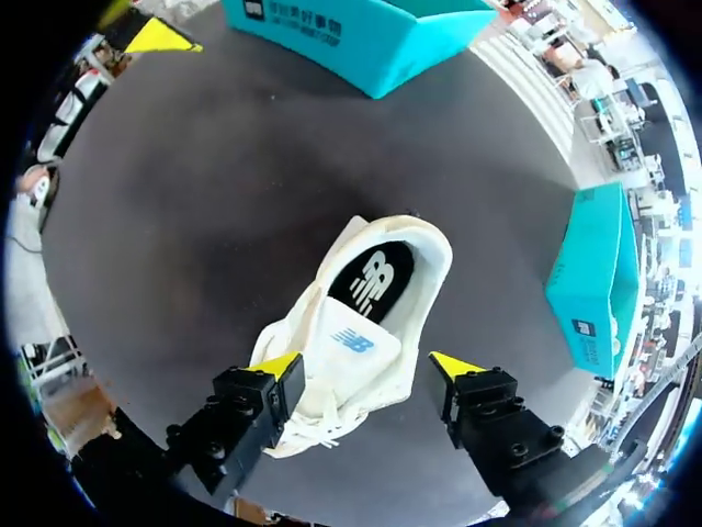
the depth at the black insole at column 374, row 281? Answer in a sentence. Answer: The distance from the camera to the black insole at column 374, row 281 is 0.209 metres.
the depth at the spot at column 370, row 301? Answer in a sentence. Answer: The distance from the camera to the spot at column 370, row 301 is 0.209 metres.
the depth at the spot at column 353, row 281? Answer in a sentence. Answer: The distance from the camera to the spot at column 353, row 281 is 0.206 metres.
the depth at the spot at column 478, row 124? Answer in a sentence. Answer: The distance from the camera to the spot at column 478, row 124 is 0.283 metres.
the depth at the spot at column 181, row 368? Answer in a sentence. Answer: The distance from the camera to the spot at column 181, row 368 is 0.201 metres.
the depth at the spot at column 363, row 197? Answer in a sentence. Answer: The distance from the camera to the spot at column 363, row 197 is 0.247 metres.
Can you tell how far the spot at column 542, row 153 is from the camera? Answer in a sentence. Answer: The distance from the camera to the spot at column 542, row 153 is 0.324 metres.
